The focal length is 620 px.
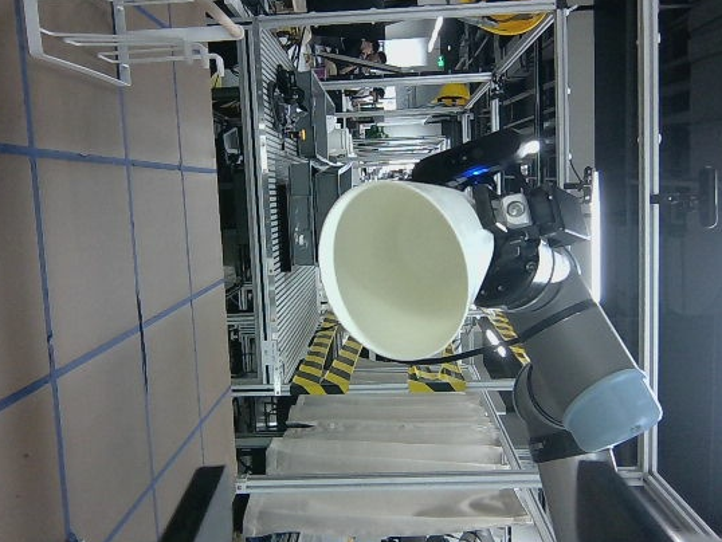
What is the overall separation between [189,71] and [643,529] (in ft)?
3.990

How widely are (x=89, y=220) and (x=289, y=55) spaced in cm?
185.7

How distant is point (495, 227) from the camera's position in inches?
14.93

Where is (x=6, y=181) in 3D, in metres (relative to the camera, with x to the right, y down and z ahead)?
(-0.345, -0.087, 0.597)

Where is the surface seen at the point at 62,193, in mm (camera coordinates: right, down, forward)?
(-339, -88, 701)

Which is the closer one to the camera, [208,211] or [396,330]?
[396,330]

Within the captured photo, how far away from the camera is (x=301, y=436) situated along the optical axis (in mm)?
1986

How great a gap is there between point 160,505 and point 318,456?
0.922m

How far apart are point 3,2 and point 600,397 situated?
0.648m

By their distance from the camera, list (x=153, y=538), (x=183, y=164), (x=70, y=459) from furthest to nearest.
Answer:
(x=183, y=164), (x=153, y=538), (x=70, y=459)

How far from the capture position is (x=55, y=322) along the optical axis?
68.3cm

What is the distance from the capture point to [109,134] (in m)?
0.830

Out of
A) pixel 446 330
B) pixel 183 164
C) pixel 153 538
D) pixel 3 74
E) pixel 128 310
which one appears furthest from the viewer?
pixel 183 164

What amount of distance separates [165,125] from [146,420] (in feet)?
1.591

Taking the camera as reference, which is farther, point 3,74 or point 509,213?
point 3,74

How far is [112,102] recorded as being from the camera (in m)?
0.837

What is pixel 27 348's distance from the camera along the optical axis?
0.629 m

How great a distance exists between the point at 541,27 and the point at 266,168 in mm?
1009

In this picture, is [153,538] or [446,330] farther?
[153,538]

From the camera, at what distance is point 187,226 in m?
1.147

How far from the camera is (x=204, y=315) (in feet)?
4.065

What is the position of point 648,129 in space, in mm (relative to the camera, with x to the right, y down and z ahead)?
(619, -305, 1341)

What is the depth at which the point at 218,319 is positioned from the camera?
134.0 centimetres
